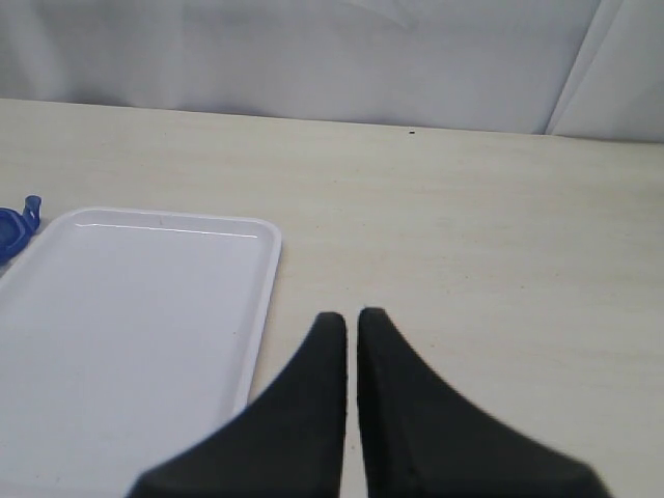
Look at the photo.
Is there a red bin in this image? No.
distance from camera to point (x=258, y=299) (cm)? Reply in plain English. I'd estimate 39.0 centimetres.
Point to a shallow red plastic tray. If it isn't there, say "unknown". unknown
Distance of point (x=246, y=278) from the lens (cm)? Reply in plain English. Depth: 41.4 centimetres.
